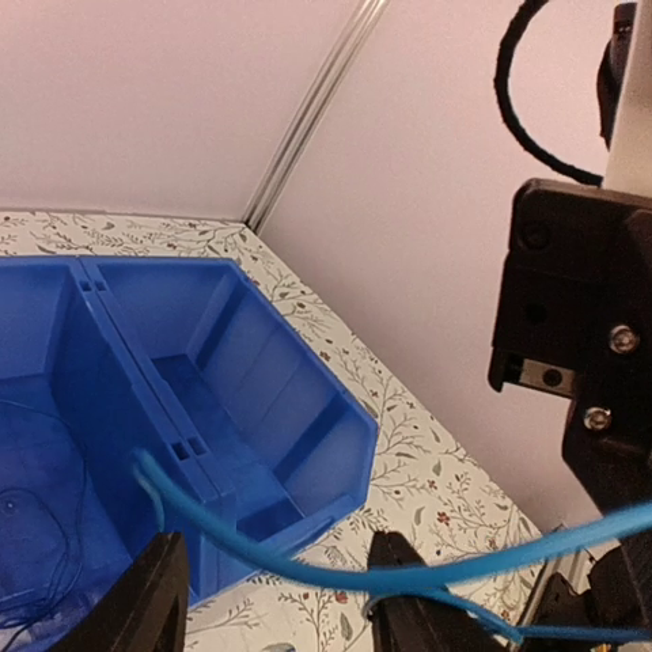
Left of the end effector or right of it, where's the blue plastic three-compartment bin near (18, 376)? Left
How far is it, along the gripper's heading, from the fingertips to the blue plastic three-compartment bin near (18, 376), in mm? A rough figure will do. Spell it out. Two hundred eighteen millimetres
